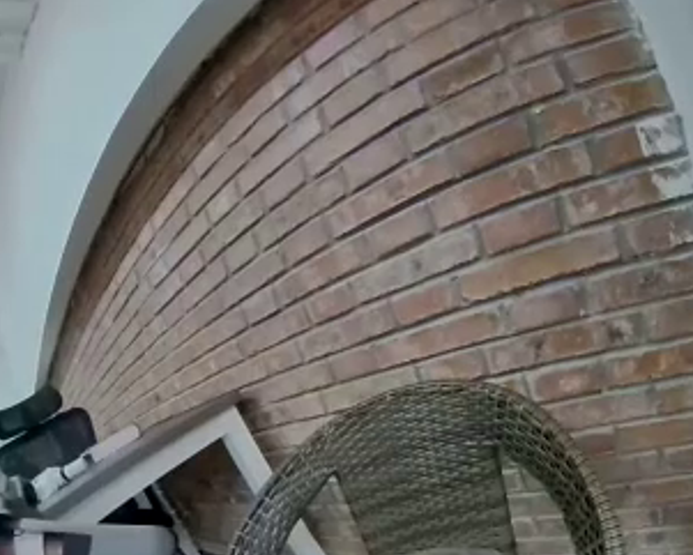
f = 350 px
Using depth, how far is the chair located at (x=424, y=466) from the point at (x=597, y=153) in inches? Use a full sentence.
The distance from the chair located at (x=424, y=466) to the point at (x=597, y=153) is 19.8 inches.
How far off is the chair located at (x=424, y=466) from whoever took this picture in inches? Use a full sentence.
The depth of the chair located at (x=424, y=466) is 17.8 inches.
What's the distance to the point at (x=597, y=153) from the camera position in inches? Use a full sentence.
Looking through the camera, the point at (x=597, y=153) is about 15.2 inches away.
